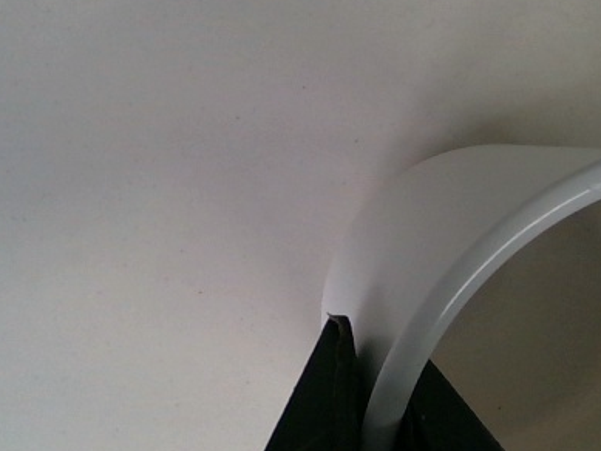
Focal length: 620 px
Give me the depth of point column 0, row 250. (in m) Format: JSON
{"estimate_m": 0.160}
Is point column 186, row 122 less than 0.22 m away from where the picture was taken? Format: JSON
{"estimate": true}
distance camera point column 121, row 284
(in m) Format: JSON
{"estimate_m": 0.162}
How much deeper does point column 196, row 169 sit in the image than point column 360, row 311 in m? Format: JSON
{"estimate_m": 0.061}
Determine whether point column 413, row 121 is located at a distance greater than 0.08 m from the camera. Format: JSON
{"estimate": true}
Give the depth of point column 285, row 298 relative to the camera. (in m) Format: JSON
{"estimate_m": 0.162}
